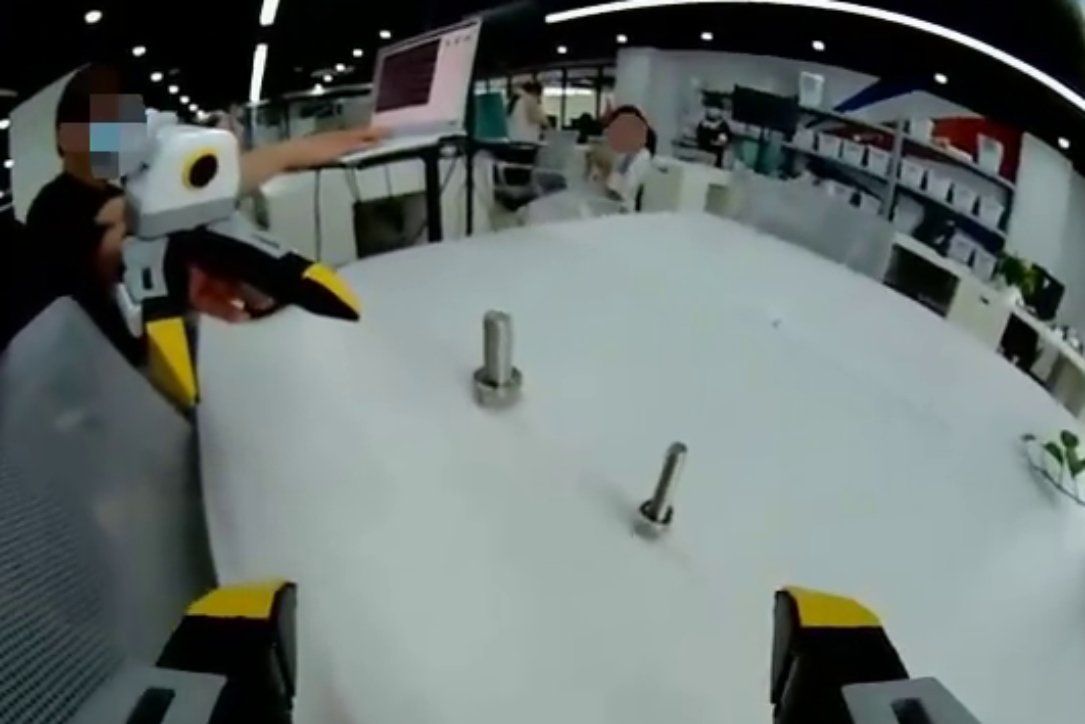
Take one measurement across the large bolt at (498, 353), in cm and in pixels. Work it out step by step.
Real span ≈ 7.0 cm
Opposite edges: (498, 311), (498, 408)
Span in the image = 408 − 311 = 97 px
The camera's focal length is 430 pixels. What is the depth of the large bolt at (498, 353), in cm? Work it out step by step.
Depth = focal length × real span / span in the image = 430 × 7.0 / 97 = 31.0 cm
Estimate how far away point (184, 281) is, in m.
0.238
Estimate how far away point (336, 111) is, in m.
4.314
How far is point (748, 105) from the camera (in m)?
3.058
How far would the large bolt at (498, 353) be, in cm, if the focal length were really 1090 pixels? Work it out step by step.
Depth = focal length × real span / span in the image = 1090 × 7.0 / 97 = 78.7 cm
